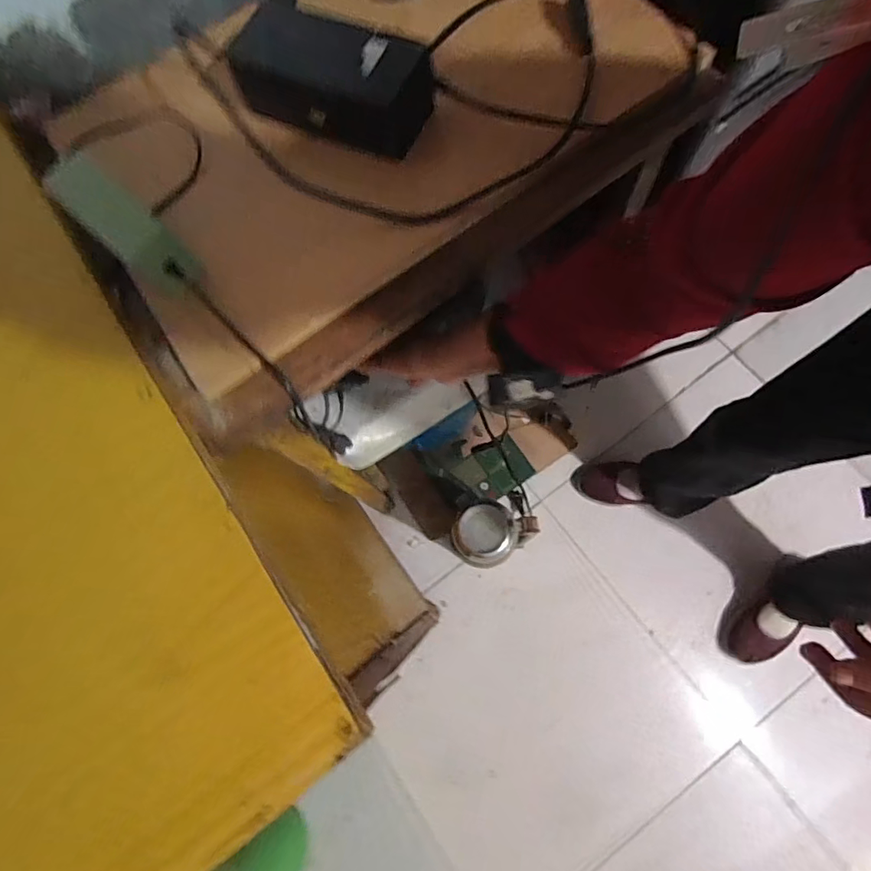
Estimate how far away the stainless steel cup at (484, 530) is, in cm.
80.8
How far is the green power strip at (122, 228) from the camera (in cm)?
38.6
